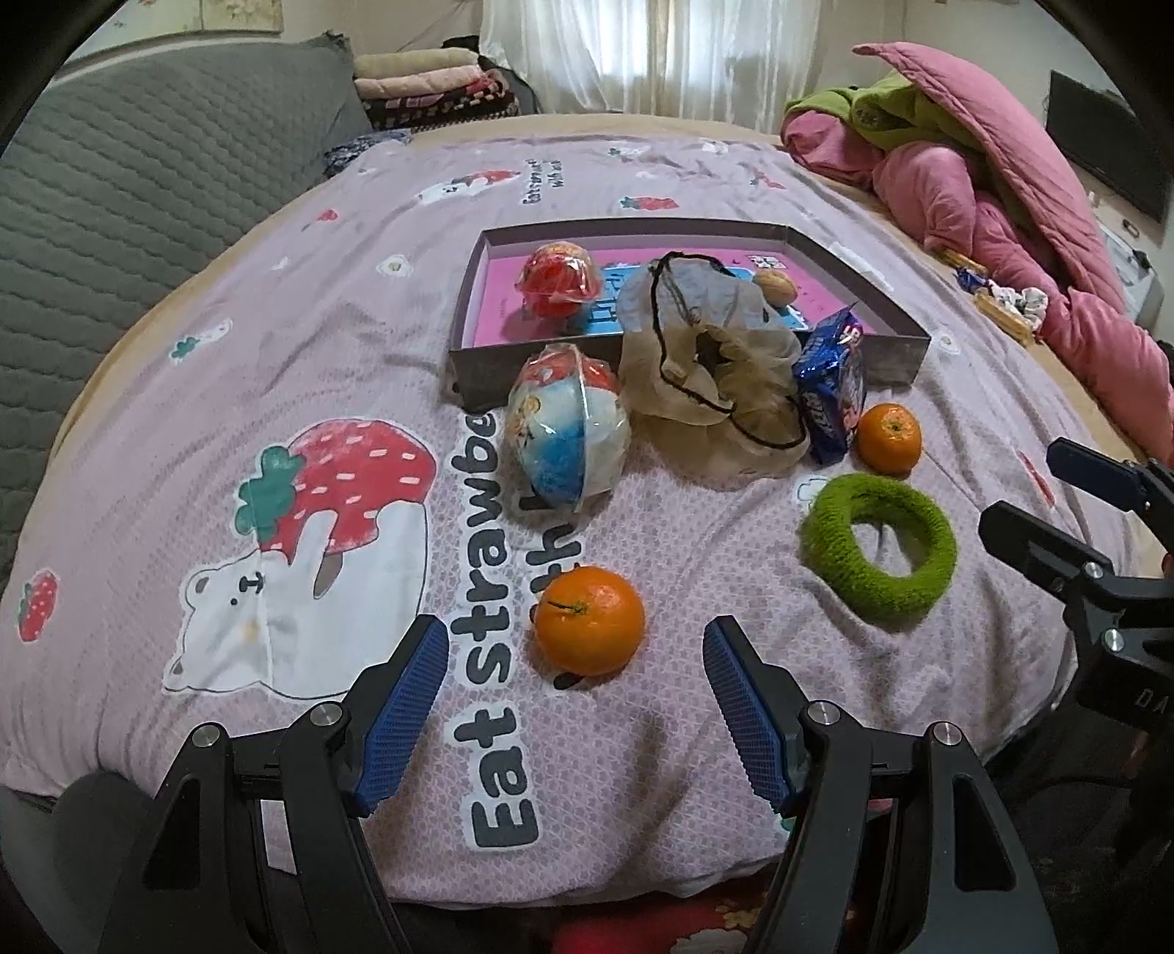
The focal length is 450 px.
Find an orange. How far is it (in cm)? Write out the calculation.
Location: (590, 622)
Endpoints: (561, 671), (617, 574)
Size in pixels = √((617 - 561)² + (671 - 574)²) = 112 px
Physical size ≈ 3.9 cm
Distance from the camera = focal length · physical size / size in pixels = 450 · 3.9 / 112 = 15.7 cm
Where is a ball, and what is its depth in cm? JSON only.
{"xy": [569, 432], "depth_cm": 16.8}
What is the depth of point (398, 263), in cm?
35.3
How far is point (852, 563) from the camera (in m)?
0.150
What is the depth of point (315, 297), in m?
0.327
